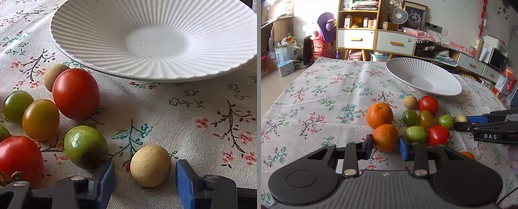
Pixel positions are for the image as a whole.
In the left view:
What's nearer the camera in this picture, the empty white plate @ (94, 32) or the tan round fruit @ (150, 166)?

The tan round fruit

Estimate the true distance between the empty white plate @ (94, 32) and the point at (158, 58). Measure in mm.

About 69 millimeters

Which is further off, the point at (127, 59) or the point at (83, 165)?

The point at (127, 59)

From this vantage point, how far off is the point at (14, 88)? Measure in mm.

About 235 millimeters

